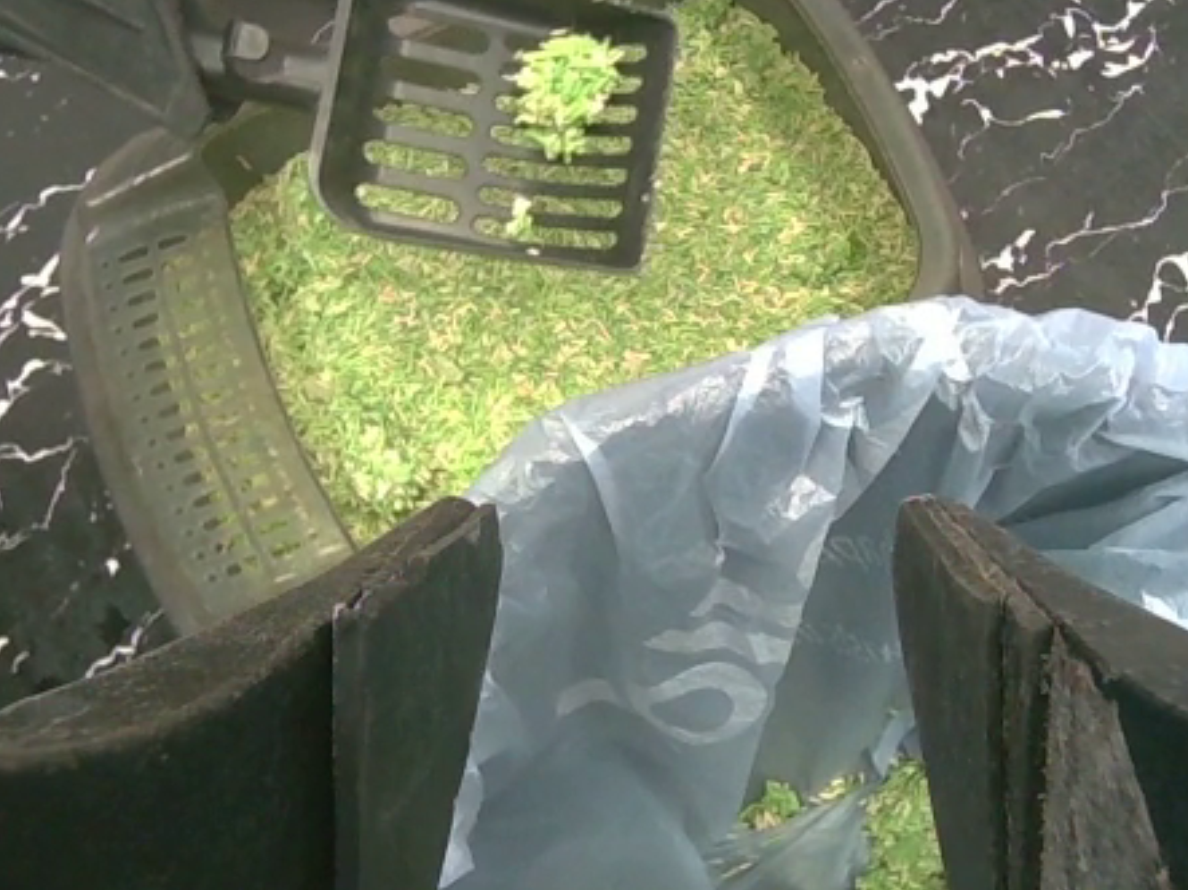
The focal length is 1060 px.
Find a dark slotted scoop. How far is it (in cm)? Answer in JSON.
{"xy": [457, 191], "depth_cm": 36.9}
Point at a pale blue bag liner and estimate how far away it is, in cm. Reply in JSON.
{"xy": [695, 647], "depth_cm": 25.5}
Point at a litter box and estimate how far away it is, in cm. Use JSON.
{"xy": [213, 481], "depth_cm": 40.3}
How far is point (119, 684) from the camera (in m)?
0.087
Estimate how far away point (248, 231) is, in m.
0.476
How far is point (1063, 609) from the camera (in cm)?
9.6
